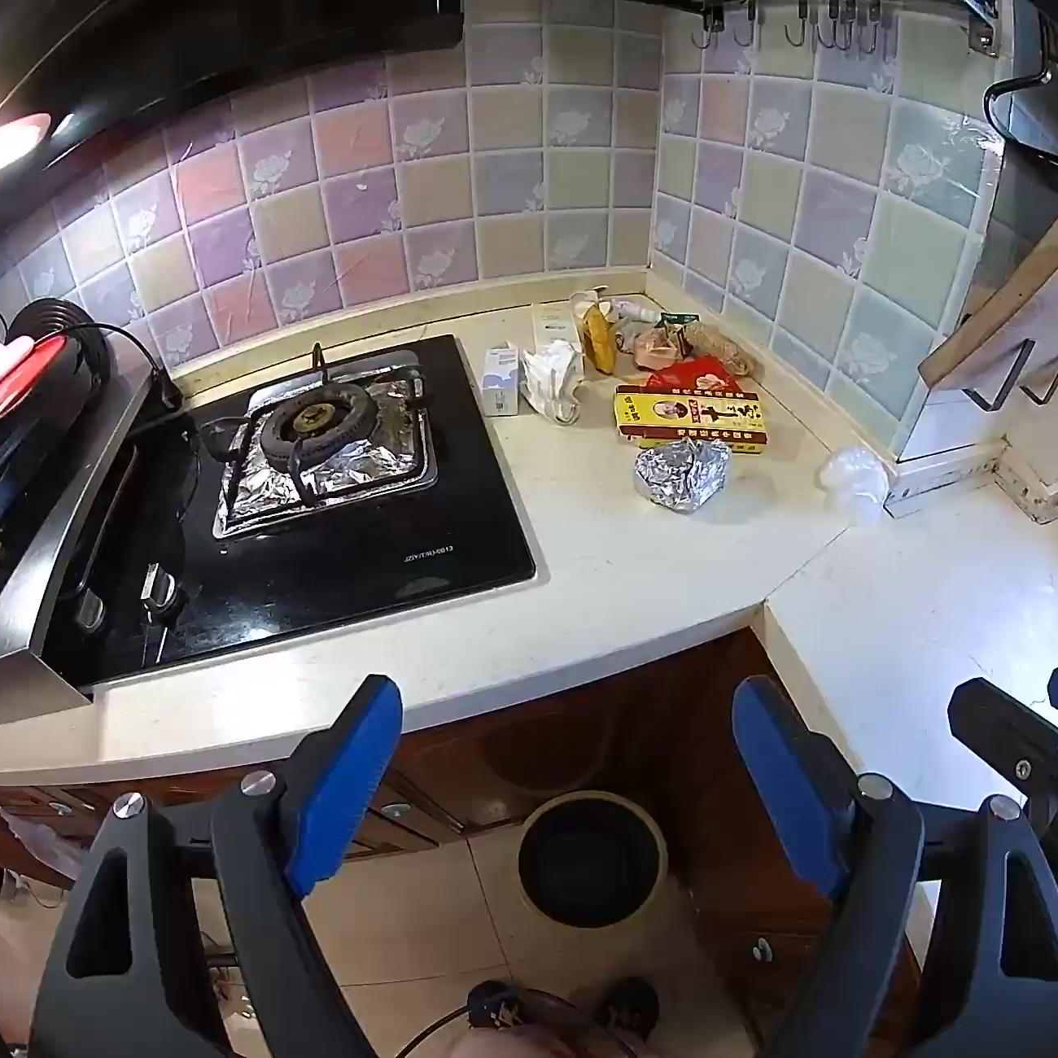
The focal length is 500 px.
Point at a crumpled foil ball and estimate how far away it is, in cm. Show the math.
Pixel: (682, 475)
Endpoints: (634, 469), (725, 481)
Span in the image = sqrt((725 - 634)^2 + (481 - 469)^2) = 92 px
True span ≈ 7.7 cm
Distance from the camera = focal length * true span / span in the image = 500 * 7.7 / 92 = 41.8 cm
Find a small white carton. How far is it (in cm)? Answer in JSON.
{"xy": [500, 379], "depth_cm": 47.8}
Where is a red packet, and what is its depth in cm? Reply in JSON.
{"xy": [692, 375], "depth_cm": 51.6}
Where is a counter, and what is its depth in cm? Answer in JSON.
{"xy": [645, 554], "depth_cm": 37.7}
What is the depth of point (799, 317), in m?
0.454
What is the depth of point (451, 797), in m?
0.580
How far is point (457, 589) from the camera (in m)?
0.351
